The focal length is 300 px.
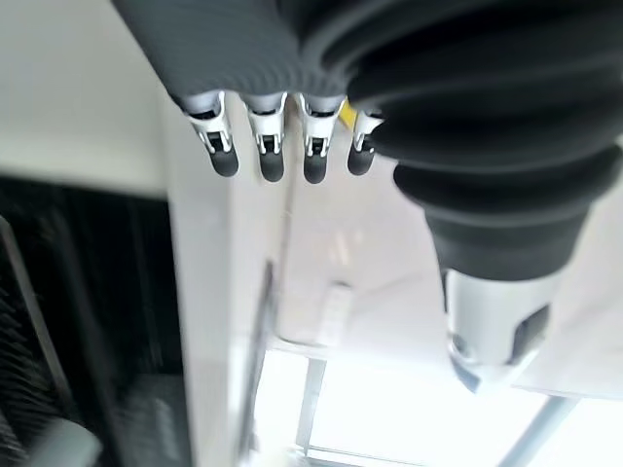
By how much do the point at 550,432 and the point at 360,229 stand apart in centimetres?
123.5

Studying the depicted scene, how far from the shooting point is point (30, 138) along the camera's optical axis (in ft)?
0.748

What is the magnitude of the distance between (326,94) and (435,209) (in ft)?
0.130

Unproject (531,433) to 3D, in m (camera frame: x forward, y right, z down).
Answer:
(1.225, 0.871, 0.754)

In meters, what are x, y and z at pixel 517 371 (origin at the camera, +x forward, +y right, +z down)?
(0.118, 0.078, 0.048)

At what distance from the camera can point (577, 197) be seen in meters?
0.057

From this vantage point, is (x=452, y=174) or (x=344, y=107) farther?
(x=344, y=107)

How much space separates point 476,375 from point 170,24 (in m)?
0.149

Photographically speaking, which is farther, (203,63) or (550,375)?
(550,375)

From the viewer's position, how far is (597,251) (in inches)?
27.29

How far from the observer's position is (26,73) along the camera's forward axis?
0.679 feet

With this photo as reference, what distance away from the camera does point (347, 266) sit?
0.808m

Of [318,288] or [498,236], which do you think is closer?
[498,236]

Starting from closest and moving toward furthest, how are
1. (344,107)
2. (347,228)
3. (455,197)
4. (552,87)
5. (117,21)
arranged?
1. (552,87)
2. (455,197)
3. (117,21)
4. (344,107)
5. (347,228)

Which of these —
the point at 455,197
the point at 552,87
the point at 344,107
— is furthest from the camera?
the point at 344,107

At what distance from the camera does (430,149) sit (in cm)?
5.8

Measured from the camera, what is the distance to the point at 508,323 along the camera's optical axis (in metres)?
0.100

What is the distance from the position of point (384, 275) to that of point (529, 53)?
785 mm

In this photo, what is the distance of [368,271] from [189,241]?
641 millimetres

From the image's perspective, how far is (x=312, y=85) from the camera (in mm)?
73

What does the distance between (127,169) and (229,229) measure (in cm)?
9.9

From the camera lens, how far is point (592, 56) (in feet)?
0.127

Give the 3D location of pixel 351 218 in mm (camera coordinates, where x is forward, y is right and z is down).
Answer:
(762, 86, -79)
